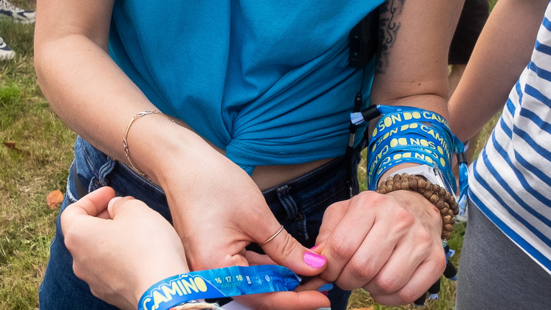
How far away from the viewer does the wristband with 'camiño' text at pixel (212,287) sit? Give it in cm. 67.7
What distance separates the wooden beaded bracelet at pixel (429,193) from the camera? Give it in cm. 80.6
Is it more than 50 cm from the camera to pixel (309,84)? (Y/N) Y
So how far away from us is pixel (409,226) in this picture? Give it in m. 0.767
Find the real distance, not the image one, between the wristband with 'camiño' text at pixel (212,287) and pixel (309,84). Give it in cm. 23.2
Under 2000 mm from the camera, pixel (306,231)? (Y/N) Y
